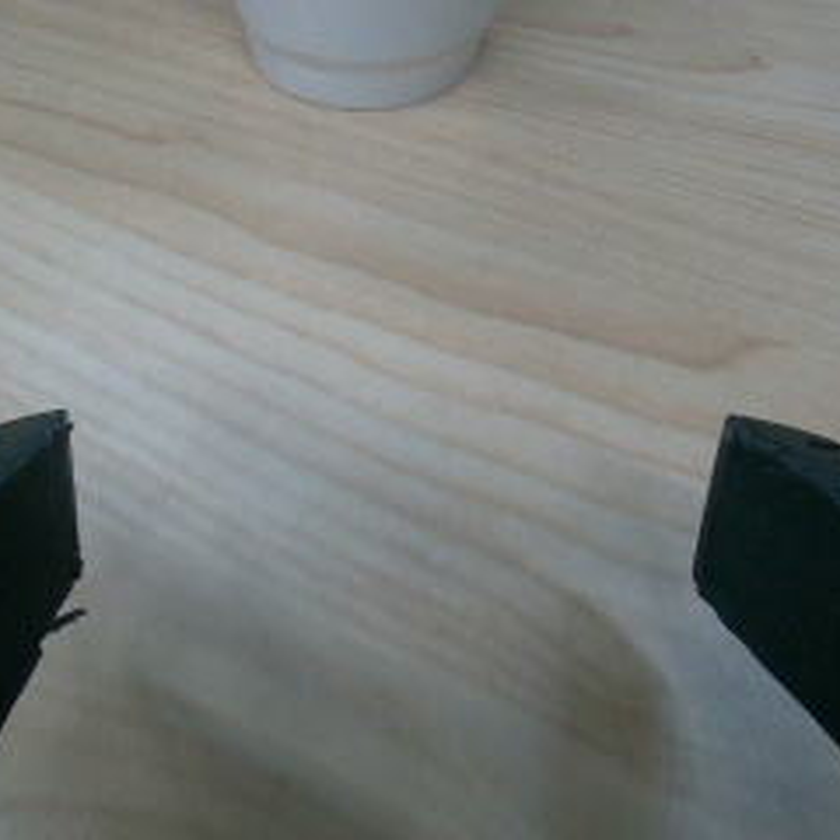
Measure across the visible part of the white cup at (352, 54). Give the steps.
Physical span ≈ 5.5 cm
Edges: (253, 54), (477, 54)
Span in pixels = 477 - 253 = 224 px
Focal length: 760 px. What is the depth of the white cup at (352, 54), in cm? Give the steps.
Distance = focal length * physical span / span in pixels = 760 * 5.5 / 224 = 18.7 cm
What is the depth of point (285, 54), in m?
0.181
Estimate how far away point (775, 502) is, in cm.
8.1
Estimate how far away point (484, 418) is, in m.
0.135
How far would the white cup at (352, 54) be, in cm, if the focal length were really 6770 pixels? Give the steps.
Distance = focal length * physical span / span in pixels = 6770 * 5.5 / 224 = 166.2 cm
